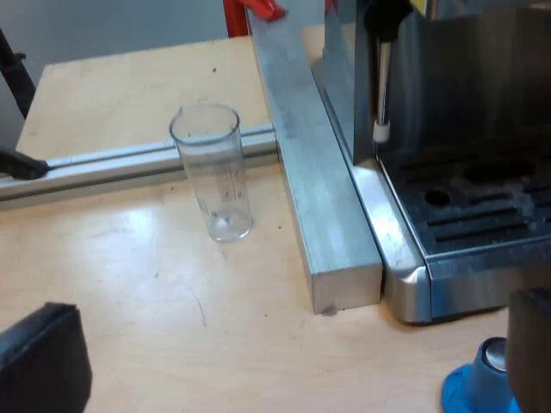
true distance the square aluminium bar seen at 318,197 to the brushed stainless espresso machine seen at 465,206 = 4.3 inches
camera-nearest of the spot at pixel 199,29 and the light wooden table seen at 129,284 = The light wooden table seen at 129,284
the square aluminium bar seen at 318,197 depth estimate = 16.3 inches
